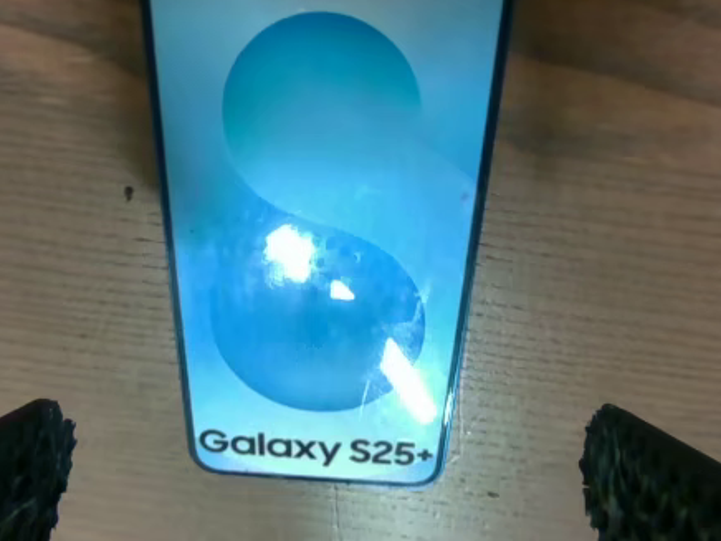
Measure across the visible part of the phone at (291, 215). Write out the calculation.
Real span: about 7.4 cm
Edges: (164, 215), (480, 215)
Span in the image = 480 - 164 = 316 px
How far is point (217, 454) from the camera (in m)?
0.158
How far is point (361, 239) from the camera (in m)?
0.127
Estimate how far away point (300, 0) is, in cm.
10.6
